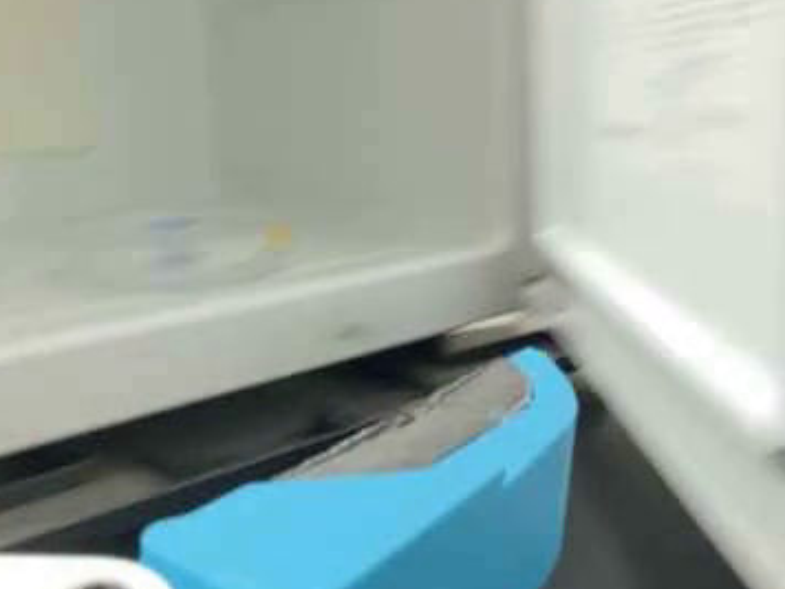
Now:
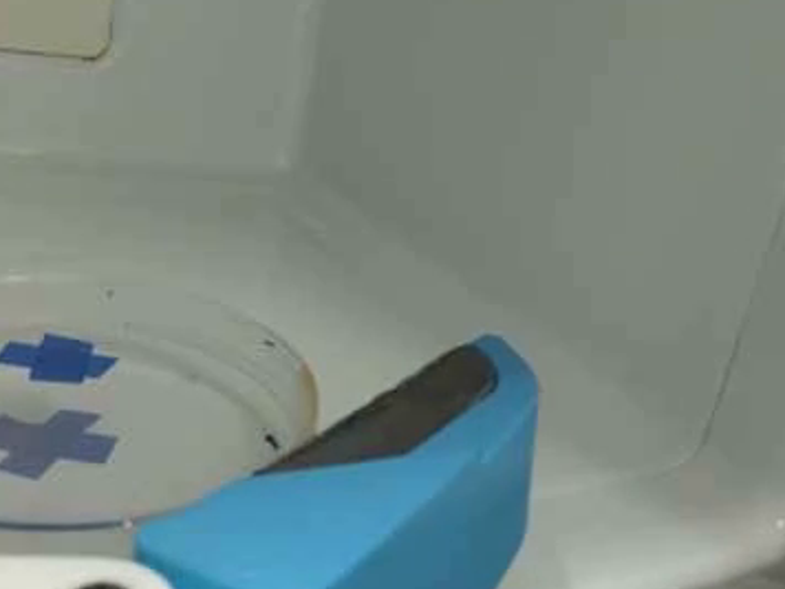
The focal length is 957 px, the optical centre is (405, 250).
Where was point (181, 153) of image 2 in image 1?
[150, 200]
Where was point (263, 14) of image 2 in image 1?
[182, 106]
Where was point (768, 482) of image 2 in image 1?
[492, 224]
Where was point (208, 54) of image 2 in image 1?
[154, 136]
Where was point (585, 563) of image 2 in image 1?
[414, 259]
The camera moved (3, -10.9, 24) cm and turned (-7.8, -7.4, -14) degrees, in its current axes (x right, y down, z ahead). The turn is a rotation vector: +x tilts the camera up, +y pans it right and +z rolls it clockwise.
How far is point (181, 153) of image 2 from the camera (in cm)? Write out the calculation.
Match in image 1: (150, 200)
Lens distortion: small
Without the rotation = (150, 200) rotated by (7.8, 7.4, 14) degrees = (309, 26)
Disparity in x = 309 - 181 = 128 px
Pixels from centre = 309 - 405 = -96 px
Depth = (focal length × move right - pixels from centre × move ahead) / disparity = (957 × 3 - (-96) × 24) / 128 = (2871 - (-2304)) / 128 = 5175 / 128 = 40.4 cm
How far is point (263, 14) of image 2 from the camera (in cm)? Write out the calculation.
Match in image 1: (182, 106)
Lens distortion: small
Without the rotation = (182, 106) rotated by (7.8, 7.4, 14) degrees = (361, -62)
Disparity in x = 361 - 263 = 98 px
Pixels from centre = 361 - 405 = -44 px
Depth = (focal length × move right - pixels from centre × move ahead) / disparity = (957 × 3 - (-44) × 24) / 98 = (2871 - (-1056)) / 98 = 3927 / 98 = 40.1 cm
